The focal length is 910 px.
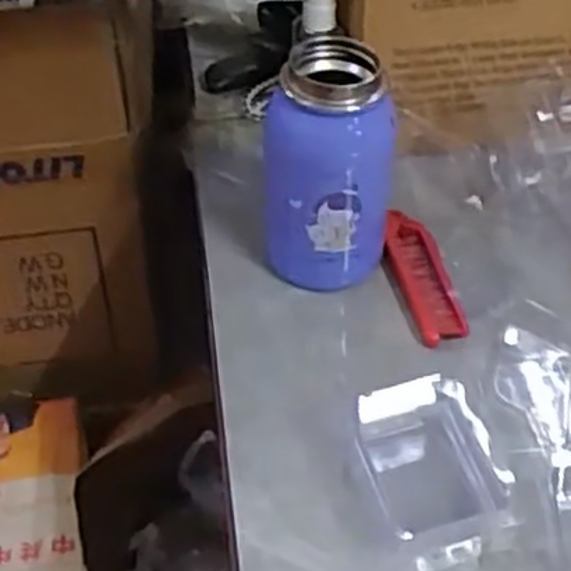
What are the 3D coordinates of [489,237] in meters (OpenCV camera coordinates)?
(0.135, -0.032, 0.588)

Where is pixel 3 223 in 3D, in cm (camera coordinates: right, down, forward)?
(-22.2, -5.0, 74.4)

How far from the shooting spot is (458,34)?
607 mm

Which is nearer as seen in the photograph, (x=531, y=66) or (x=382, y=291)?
(x=382, y=291)

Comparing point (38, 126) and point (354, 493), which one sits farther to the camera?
point (38, 126)

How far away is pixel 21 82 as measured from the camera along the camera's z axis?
65.7cm

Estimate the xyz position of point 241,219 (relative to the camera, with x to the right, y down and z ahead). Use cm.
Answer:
(-2.9, -4.5, 62.2)

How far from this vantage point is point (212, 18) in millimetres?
790

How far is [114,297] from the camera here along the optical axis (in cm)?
82.6

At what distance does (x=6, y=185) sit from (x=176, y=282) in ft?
1.315

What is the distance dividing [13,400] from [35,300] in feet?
0.396

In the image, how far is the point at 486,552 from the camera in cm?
43.7

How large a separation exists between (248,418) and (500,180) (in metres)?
0.274

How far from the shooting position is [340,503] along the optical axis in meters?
0.453

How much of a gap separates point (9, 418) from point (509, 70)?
54.2cm

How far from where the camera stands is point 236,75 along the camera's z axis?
28.88 inches

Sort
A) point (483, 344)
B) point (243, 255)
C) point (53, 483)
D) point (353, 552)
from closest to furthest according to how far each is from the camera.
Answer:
point (353, 552), point (483, 344), point (243, 255), point (53, 483)

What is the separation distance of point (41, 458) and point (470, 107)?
0.468m

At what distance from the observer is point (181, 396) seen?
0.824 meters

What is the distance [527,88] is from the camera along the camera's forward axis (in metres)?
0.642

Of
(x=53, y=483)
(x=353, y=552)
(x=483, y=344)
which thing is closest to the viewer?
(x=353, y=552)

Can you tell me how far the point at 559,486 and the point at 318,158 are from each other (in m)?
0.214
